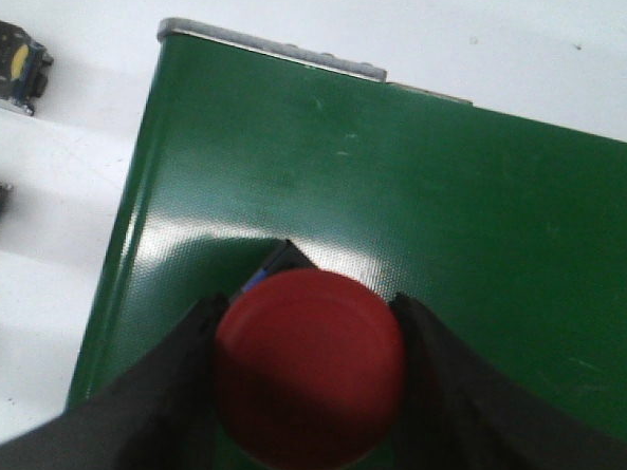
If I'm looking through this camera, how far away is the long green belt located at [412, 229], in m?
0.181
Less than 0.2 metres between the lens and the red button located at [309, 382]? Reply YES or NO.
YES
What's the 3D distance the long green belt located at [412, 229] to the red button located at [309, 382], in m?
0.095
